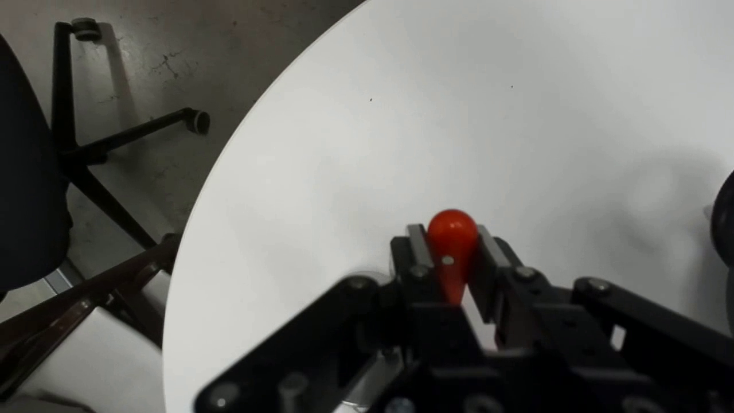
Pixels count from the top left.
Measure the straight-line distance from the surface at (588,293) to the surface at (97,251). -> Approximately 149.7 centimeters
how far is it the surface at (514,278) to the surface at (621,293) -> Approximately 2.9 centimeters
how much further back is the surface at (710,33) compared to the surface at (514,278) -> Approximately 17.7 centimeters
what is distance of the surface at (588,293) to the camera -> Approximately 11.9 centimeters
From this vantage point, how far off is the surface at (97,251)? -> Approximately 130.9 centimeters
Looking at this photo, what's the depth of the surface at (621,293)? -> Approximately 11.8 centimeters
